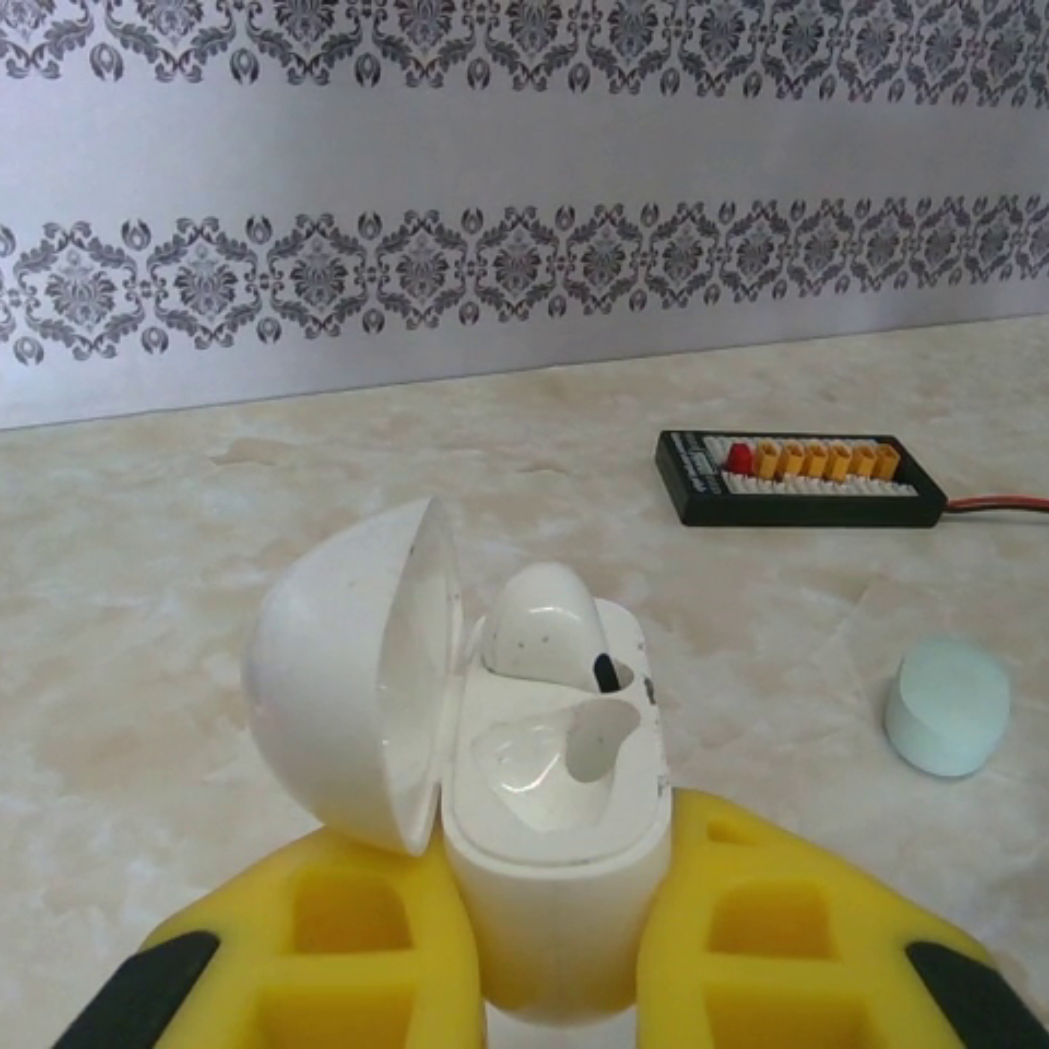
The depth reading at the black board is 460 millimetres.
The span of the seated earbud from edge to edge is 12 millimetres.
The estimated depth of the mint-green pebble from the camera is 316 millimetres.
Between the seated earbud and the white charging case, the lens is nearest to the white charging case.
